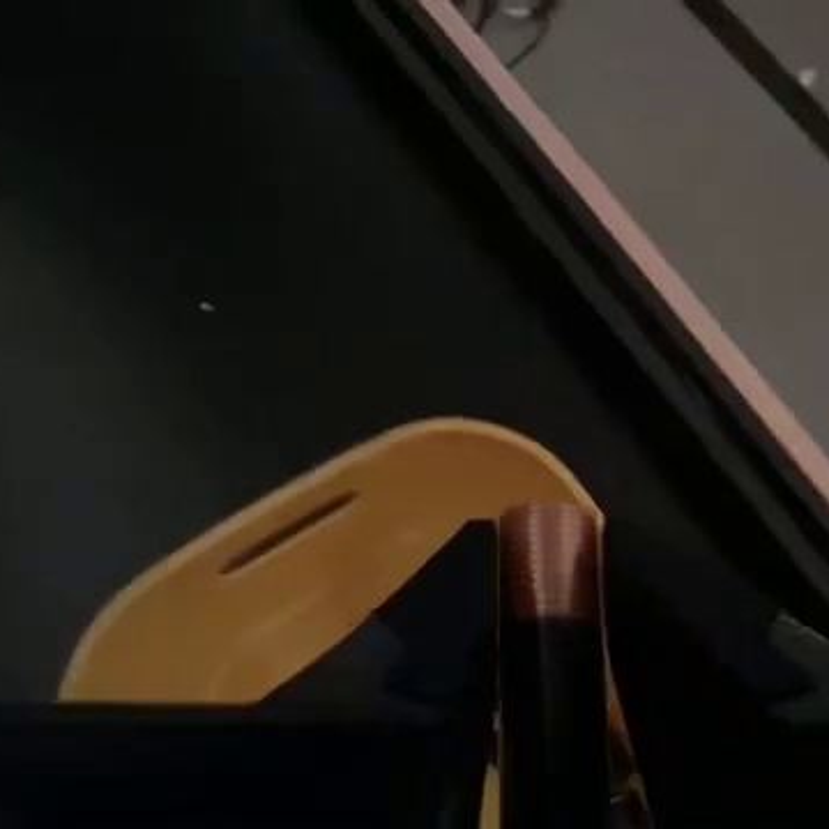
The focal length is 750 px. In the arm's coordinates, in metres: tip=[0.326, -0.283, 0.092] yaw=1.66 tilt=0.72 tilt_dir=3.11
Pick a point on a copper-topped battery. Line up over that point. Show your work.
Copper-topped battery: pixel (546, 530)
Spot straight below the gripper: (542, 545)
Error right in the image ≈ -0.002 m
Error up in the image ≈ 0.000 m
Image right, in the arm's axes = (cos(yaw), sin(yaw)) = (cos(1.66), sin(1.66)) = (-0.089, 0.996)
Image up, in the arm's axes = (-sin(yaw), cos(yaw)) = (-0.996, -0.089)
Move = error right * image right + error up * image up = -0.002 * (-0.089, 0.996) + 0.000 * (-0.996, -0.089) = (0.000, -0.002) m
New position = tip + move = (0.326, -0.283) + (0.000, -0.002) = (0.326, -0.285) m
Distance to move = sqrt(0.000^2 + (-0.002)^2) = 0.002 m
Lined up before moving (within 0.02 m)? 0.002 < 0.02, so yes
